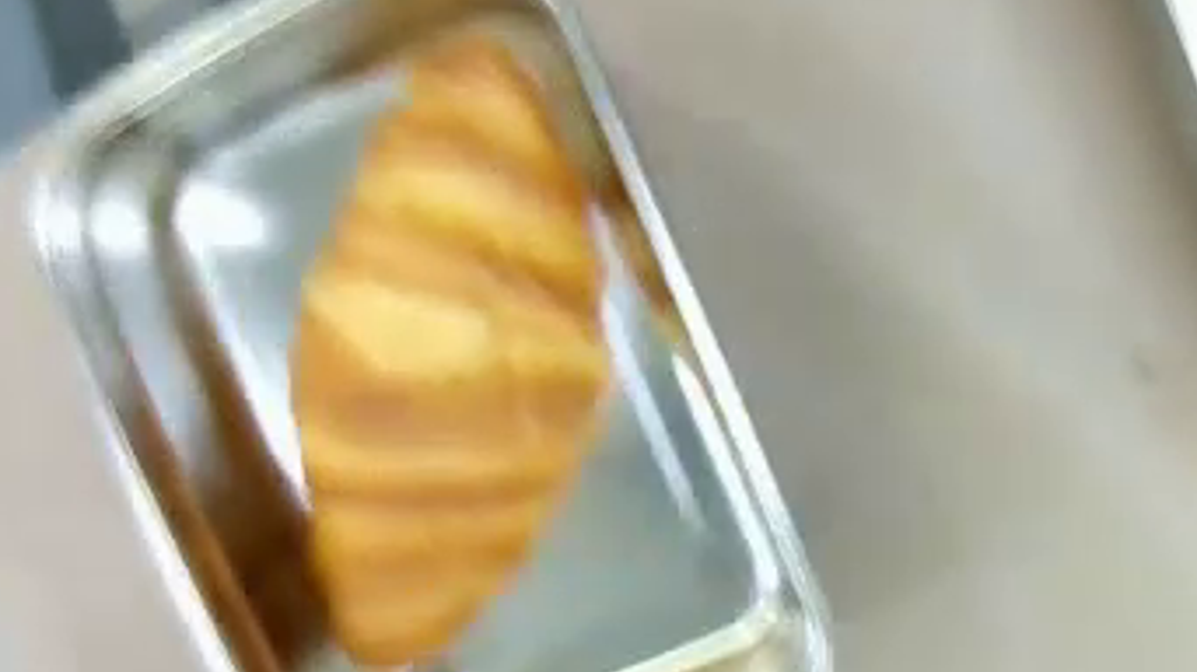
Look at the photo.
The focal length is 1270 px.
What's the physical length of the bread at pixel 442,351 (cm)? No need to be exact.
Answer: 14 centimetres
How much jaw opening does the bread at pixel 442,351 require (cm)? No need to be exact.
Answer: 7 centimetres
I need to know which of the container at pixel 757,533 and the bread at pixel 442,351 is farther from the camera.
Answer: the container
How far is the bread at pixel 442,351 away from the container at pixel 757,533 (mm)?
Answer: 92 millimetres
